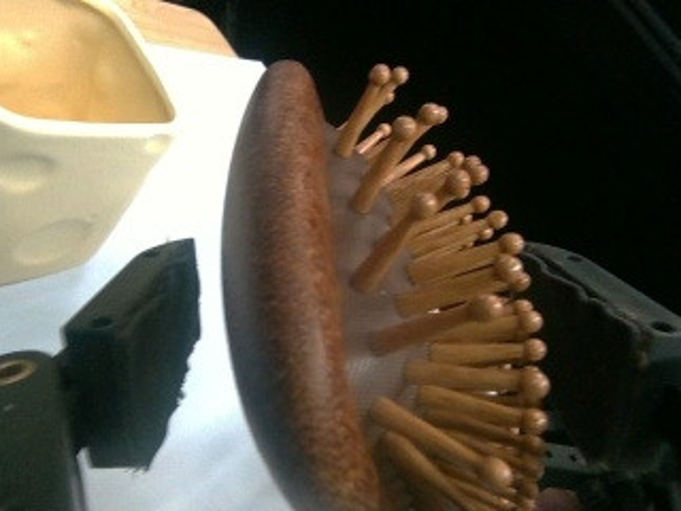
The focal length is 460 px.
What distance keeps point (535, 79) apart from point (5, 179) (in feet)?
3.484

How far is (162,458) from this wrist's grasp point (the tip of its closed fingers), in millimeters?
163

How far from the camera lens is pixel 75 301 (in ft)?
0.737

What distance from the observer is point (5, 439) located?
50 mm

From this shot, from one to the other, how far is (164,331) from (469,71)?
112.1cm

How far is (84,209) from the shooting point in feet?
0.597

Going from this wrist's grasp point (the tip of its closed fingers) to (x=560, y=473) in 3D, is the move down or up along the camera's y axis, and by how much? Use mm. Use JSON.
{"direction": "down", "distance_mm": 78}

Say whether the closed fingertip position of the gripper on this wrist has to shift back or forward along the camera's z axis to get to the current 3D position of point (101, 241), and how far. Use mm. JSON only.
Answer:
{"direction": "forward", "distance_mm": 103}

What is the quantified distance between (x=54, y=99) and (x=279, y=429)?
22.8cm

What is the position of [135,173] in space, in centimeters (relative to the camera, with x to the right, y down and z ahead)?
(-8.3, -3.3, 18.1)

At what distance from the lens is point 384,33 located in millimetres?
1140

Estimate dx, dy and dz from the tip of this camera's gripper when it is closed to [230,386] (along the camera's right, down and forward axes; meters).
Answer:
(-0.067, 0.070, 0.151)

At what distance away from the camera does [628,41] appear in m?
0.903

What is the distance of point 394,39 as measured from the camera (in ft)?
3.712

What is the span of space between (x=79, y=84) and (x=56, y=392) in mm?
204

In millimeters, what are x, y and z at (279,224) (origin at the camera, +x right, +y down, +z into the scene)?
(-8, -4, 62)

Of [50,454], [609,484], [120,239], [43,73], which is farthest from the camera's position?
[120,239]

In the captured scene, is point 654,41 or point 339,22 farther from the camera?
point 339,22

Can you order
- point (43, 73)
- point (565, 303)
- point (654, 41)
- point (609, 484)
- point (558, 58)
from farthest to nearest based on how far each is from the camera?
point (558, 58) → point (654, 41) → point (43, 73) → point (609, 484) → point (565, 303)

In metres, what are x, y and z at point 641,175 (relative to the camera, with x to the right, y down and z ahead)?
(0.594, -0.158, 0.945)

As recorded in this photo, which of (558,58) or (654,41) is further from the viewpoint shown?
(558,58)

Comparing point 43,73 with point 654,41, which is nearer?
point 43,73

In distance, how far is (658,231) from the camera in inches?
37.55

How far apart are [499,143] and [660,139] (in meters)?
0.296

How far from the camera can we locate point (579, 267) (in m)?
0.094

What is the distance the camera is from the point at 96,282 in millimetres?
239

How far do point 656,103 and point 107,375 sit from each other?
1.092 m
